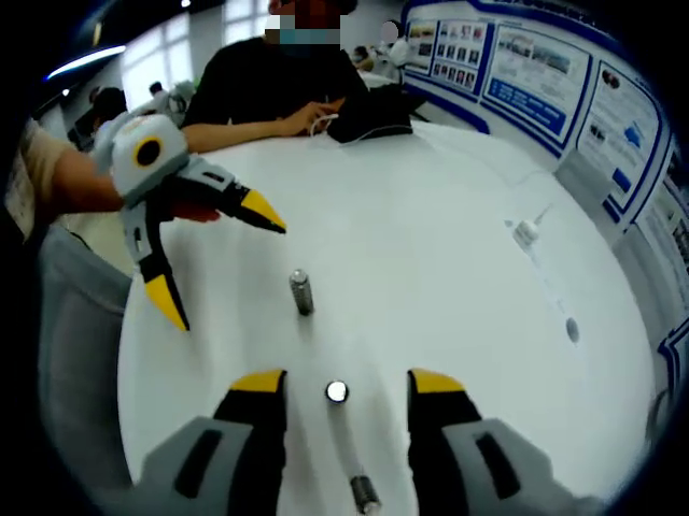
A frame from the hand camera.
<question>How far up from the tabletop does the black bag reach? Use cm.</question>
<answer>11.5 cm.</answer>
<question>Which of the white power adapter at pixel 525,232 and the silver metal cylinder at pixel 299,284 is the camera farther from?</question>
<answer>The white power adapter.</answer>
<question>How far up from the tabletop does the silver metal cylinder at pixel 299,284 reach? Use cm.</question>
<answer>5.6 cm.</answer>
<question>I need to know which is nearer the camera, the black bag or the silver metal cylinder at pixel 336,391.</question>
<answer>The silver metal cylinder.</answer>
